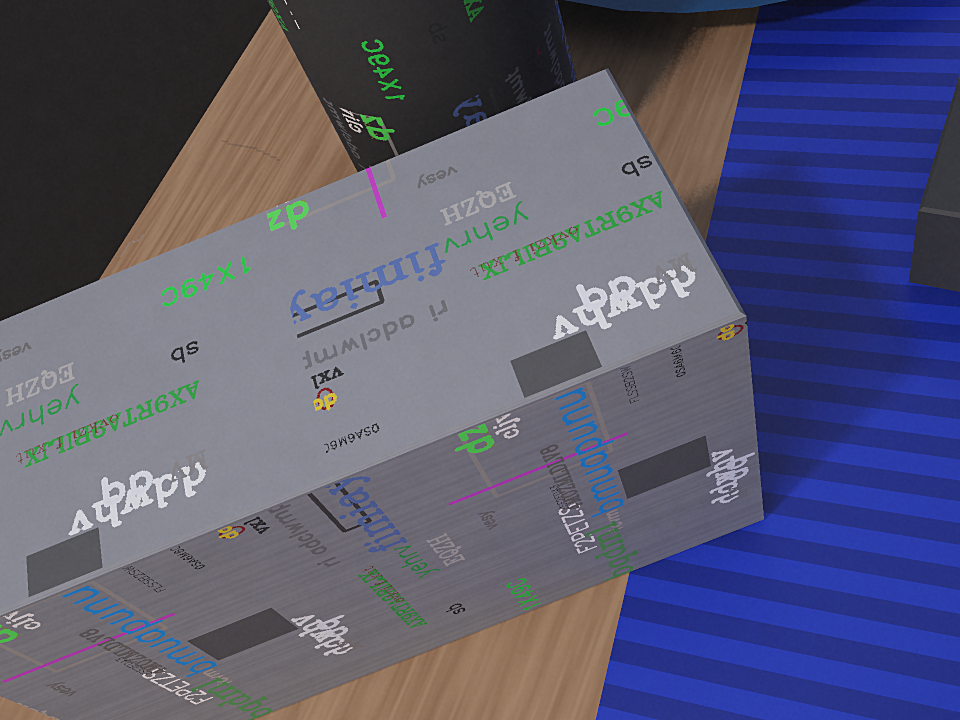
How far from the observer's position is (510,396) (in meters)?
0.18

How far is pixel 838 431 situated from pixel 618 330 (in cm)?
10.1

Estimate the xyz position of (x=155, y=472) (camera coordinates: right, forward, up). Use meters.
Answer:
(-0.058, 0.195, -0.020)

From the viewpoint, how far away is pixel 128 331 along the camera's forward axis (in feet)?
0.70

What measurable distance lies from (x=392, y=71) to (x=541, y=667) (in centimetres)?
14.4

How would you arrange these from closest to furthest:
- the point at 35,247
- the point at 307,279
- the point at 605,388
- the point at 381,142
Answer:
the point at 605,388 → the point at 307,279 → the point at 381,142 → the point at 35,247

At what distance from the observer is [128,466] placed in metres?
0.20

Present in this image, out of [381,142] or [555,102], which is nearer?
[555,102]

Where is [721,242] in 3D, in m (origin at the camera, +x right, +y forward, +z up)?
(0.066, 0.299, 0.032)

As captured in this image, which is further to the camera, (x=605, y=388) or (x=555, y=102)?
(x=555, y=102)

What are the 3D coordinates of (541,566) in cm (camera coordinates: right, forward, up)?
(1.3, 23.9, -4.5)

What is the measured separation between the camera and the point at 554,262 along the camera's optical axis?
197 mm

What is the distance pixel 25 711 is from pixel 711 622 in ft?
0.57

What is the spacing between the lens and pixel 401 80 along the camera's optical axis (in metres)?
0.26

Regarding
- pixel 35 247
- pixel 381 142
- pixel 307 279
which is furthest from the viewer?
pixel 35 247

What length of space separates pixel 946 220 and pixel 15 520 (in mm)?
209

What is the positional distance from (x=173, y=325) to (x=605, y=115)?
93 millimetres

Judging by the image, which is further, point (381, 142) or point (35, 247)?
point (35, 247)

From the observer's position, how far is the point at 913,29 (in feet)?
1.05

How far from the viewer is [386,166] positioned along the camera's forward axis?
0.22 m

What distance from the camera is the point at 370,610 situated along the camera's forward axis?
23.2cm

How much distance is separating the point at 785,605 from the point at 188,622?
129 millimetres

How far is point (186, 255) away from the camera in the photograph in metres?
0.22
